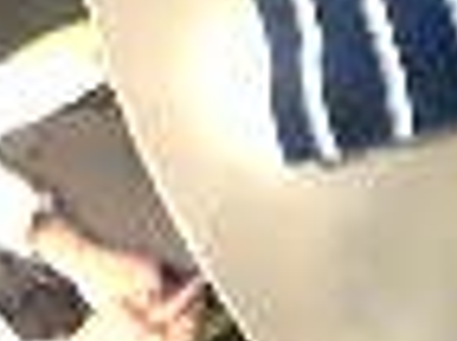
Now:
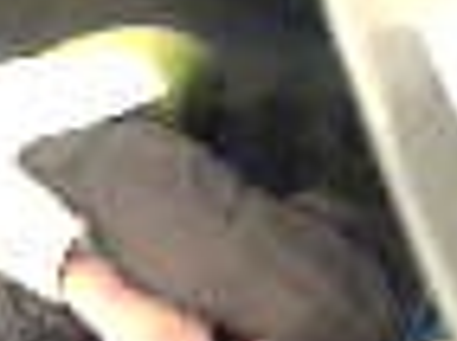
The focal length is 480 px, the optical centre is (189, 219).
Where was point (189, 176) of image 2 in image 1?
[125, 148]
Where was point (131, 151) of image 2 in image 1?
[78, 134]
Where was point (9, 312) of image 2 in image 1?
[5, 273]
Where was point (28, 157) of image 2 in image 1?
[1, 150]
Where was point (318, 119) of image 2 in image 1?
hidden
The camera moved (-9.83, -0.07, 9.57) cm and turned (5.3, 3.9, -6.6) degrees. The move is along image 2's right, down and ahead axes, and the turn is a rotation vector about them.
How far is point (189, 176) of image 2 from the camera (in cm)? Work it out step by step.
In image 1: (125, 148)
Lens distortion: small
Without the rotation = (125, 148) rotated by (-5.3, -3.9, 6.6) degrees = (98, 184)
Shift in x = 98 − 189 = -91 px
Pixels from centre = 98 − 189 = -91 px
Depth = (focal length × move right − pixels from centre × move ahead) ÷ shift = (480 × (-9.83) − (-91) × 9.57) ÷ (-91) = (-4718.4 − (-870.87)) ÷ (-91) = -3847.53 ÷ (-91) = 42.3 cm
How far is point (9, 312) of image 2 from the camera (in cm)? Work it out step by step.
In image 1: (5, 273)
Lens distortion: too large to triangulate
Estimated depth ≈ 47.1 cm
